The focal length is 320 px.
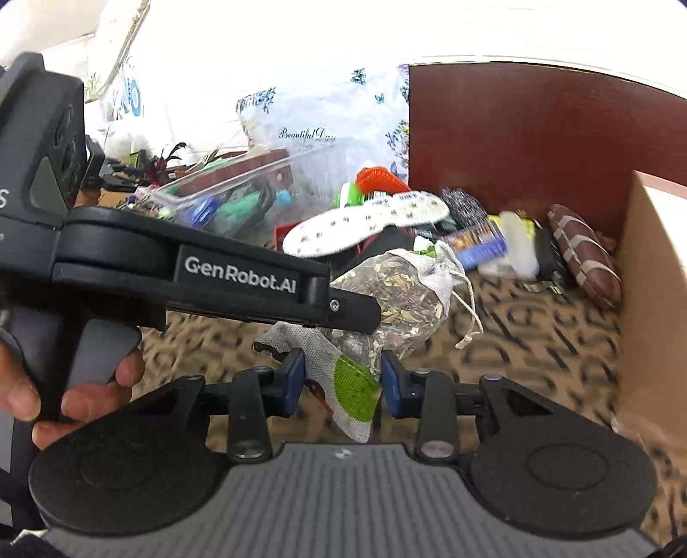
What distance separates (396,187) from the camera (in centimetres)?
44.6

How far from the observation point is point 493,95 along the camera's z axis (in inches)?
12.93

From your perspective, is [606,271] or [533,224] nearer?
[606,271]

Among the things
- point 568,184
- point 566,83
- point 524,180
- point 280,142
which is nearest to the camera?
point 566,83

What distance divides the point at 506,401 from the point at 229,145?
0.912m

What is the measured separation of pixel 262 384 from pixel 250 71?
0.765 meters

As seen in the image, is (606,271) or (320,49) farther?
(320,49)

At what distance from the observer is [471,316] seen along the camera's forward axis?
27.9 cm

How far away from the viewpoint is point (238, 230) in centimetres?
43.7

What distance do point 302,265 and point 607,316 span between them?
0.297 m

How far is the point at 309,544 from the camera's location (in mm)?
34

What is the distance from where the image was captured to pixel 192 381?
83 millimetres

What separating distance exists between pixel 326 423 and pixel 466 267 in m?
0.213

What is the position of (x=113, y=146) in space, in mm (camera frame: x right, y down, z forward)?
(-1091, -637, 1117)

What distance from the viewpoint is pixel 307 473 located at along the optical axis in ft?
0.165

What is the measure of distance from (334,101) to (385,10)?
19.1 cm

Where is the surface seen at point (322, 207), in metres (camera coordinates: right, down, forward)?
(-0.038, -0.120, 0.506)

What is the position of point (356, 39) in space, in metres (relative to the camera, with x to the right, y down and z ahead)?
(0.019, -0.411, 0.429)

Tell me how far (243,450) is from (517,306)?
11.25 inches

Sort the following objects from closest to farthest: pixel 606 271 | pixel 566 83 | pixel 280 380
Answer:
1. pixel 280 380
2. pixel 606 271
3. pixel 566 83

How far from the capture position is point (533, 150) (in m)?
0.329

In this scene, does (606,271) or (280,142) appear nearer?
(606,271)

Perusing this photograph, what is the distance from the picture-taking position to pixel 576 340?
223 mm
